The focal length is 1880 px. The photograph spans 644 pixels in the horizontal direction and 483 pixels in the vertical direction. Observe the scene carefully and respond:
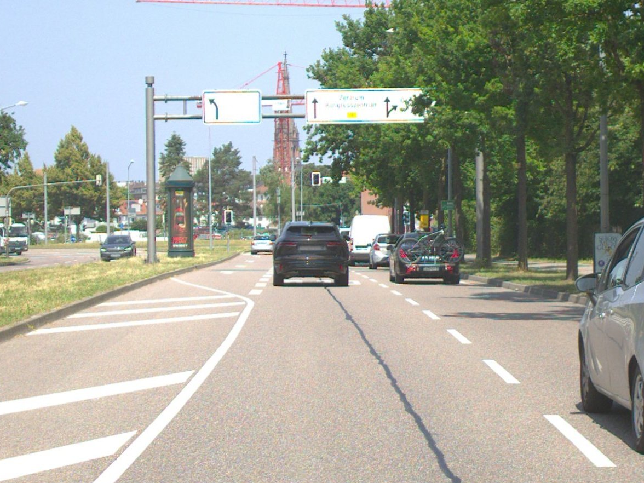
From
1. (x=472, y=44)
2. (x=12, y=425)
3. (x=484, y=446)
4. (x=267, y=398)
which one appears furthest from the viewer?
(x=472, y=44)

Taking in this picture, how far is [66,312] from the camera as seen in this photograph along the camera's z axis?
28.0 m

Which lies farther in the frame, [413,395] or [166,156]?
[166,156]

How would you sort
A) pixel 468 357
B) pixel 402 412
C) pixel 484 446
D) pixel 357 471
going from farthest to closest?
pixel 468 357
pixel 402 412
pixel 484 446
pixel 357 471

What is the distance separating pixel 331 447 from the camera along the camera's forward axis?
1235 cm

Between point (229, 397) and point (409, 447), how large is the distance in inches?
145

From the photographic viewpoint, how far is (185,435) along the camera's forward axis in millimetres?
12994

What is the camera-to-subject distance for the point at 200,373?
720 inches

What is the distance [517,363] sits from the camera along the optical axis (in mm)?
19543

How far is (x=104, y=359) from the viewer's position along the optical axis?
19.9 metres

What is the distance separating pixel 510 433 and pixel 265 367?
6207 mm

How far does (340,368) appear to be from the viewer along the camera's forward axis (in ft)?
62.0

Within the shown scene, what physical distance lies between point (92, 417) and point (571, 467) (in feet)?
14.0

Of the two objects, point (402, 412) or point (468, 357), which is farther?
point (468, 357)

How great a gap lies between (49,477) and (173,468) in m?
0.77

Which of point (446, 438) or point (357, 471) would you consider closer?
point (357, 471)

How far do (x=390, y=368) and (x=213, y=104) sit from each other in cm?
5195

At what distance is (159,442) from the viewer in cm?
1261

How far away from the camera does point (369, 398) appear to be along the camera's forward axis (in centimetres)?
1564

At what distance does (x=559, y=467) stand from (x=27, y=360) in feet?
30.6

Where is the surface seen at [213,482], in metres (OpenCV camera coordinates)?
(-0.62, 1.37, 10.75)

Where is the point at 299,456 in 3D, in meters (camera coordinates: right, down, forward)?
(-0.14, 1.36, 11.91)

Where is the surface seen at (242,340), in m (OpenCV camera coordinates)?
(-0.98, 1.22, 23.13)
